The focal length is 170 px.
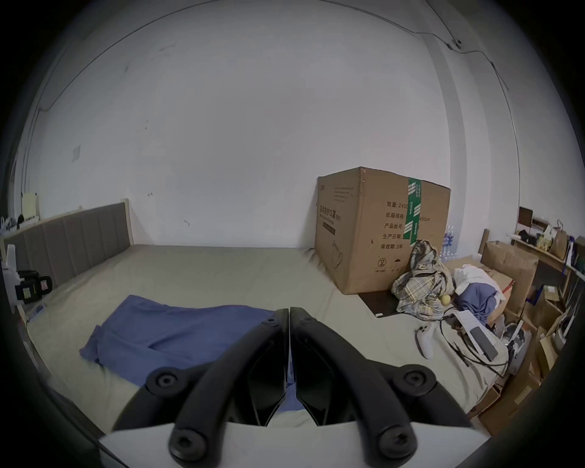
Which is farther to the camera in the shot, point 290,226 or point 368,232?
point 290,226

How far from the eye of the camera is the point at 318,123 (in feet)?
3.35

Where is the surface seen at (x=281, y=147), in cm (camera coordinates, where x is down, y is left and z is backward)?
(-57.1, 7.7, -104.5)

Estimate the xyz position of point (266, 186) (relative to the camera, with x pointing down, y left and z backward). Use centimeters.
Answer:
(-31.6, 17.6, -110.4)

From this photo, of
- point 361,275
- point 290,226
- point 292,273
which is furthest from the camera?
point 290,226

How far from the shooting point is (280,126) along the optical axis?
1005mm

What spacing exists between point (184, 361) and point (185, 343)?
6.2cm

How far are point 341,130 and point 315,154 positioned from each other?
0.898 feet

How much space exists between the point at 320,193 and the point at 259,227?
46.9cm

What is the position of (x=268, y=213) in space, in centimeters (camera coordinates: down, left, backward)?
(-14.5, 16.1, -115.3)

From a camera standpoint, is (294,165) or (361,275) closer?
(361,275)

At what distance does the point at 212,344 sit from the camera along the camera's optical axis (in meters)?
0.36

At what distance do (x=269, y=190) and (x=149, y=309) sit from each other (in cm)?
94.6

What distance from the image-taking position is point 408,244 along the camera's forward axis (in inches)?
24.78

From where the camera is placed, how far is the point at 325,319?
0.51m

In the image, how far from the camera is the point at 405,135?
1.08 metres

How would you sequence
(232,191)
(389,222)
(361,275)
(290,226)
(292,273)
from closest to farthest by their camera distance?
(389,222), (361,275), (292,273), (232,191), (290,226)

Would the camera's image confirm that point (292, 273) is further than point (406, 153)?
No

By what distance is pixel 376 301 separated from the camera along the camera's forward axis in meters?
0.60

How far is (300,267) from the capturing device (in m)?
0.90

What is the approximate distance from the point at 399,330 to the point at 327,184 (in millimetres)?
781

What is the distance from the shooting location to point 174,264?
803 millimetres

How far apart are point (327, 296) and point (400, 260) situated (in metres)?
0.35
